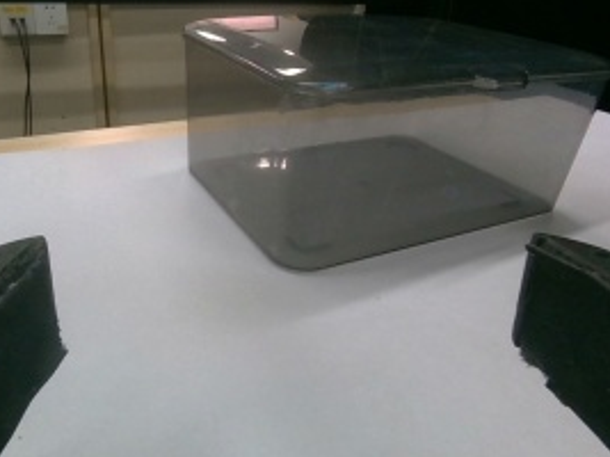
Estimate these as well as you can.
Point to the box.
[391, 135]
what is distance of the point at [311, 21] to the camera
About 33.7 centimetres from the camera.
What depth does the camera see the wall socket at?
Looks like 118.6 centimetres.
